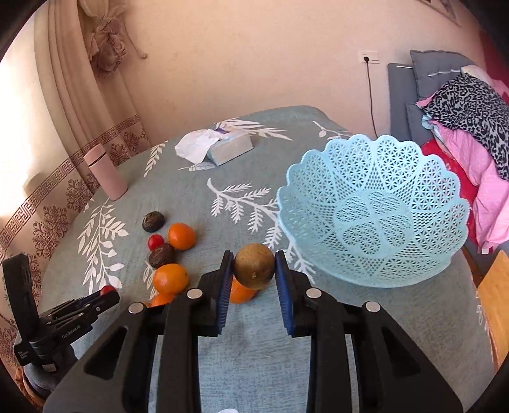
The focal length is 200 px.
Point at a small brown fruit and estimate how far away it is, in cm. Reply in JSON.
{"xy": [255, 261], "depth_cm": 11.1}
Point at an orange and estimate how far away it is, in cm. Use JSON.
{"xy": [181, 234], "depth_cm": 24.6}
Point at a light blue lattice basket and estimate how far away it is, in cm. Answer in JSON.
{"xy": [377, 213], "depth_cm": 20.4}
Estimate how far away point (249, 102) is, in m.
1.031
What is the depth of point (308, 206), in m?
0.231
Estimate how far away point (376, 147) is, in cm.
22.6
